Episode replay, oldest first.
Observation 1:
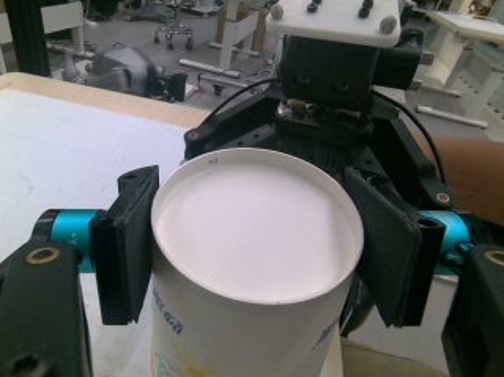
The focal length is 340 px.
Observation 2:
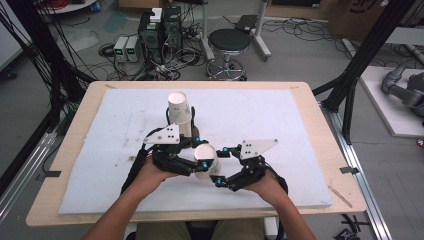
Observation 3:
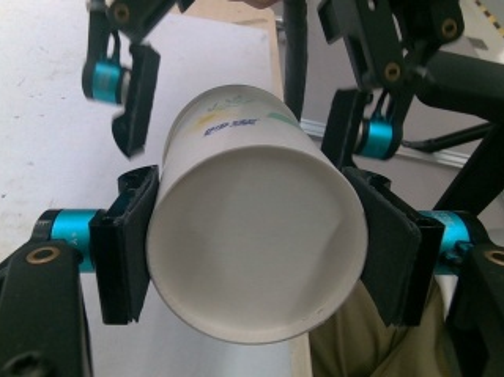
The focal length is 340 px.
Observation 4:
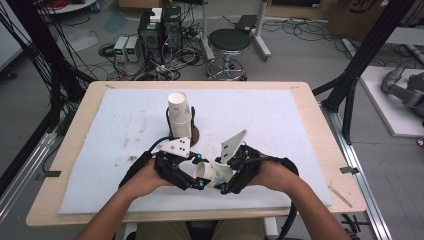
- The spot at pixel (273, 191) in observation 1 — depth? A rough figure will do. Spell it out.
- ten centimetres
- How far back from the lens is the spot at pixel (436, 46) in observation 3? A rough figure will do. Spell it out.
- twelve centimetres
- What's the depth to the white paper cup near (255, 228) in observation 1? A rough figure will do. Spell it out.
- nine centimetres
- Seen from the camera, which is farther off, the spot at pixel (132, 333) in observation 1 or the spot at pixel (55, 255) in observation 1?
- the spot at pixel (132, 333) in observation 1
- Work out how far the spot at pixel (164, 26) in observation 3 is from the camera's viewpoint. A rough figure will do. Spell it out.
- forty centimetres
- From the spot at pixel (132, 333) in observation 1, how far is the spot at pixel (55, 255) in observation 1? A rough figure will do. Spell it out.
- twenty centimetres
